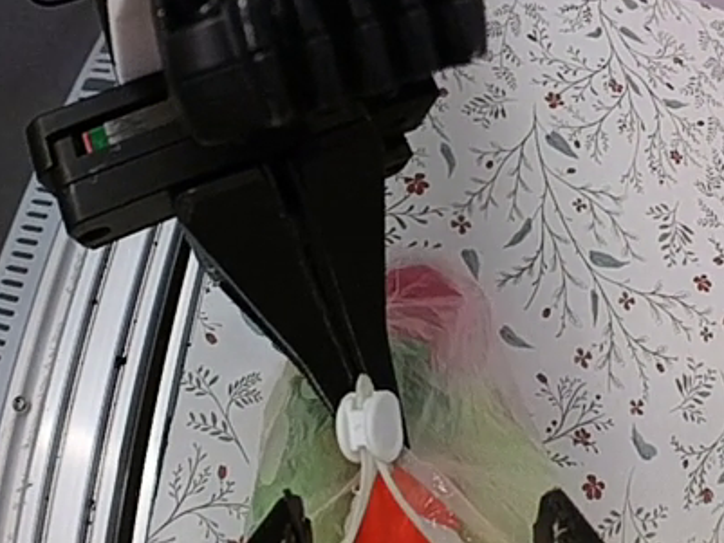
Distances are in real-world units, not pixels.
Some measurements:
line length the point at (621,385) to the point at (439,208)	7.4 inches.
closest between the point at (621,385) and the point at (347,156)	The point at (347,156).
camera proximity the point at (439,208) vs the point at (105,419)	The point at (105,419).
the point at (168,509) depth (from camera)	13.7 inches.
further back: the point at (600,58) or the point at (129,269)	The point at (600,58).
